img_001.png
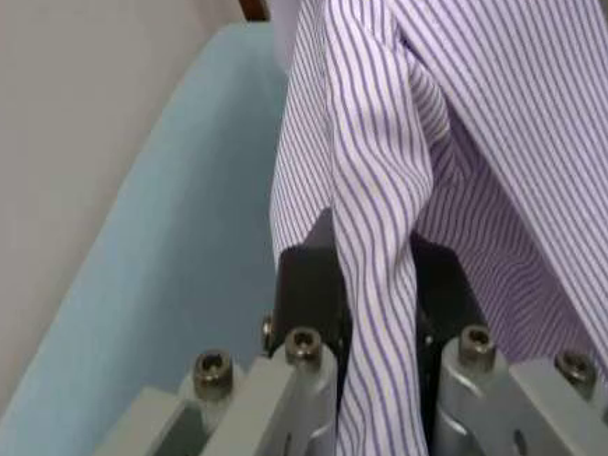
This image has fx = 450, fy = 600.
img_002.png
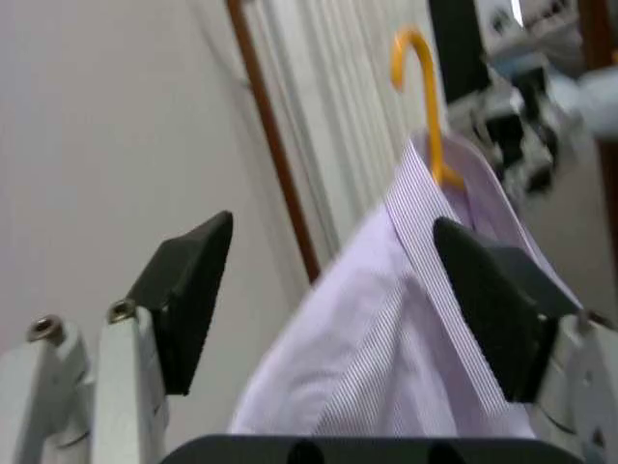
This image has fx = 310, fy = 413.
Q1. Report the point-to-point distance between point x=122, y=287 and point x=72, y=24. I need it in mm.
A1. 321 millimetres

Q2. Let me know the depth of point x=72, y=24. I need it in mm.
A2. 488 millimetres

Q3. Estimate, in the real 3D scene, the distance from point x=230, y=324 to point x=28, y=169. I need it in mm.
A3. 412 millimetres

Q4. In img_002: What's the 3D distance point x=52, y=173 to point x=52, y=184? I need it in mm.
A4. 11 millimetres

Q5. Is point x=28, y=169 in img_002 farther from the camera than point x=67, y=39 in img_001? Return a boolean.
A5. false

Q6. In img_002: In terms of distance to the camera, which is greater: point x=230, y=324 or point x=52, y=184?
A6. point x=230, y=324

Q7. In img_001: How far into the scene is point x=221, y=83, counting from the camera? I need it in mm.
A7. 715 millimetres

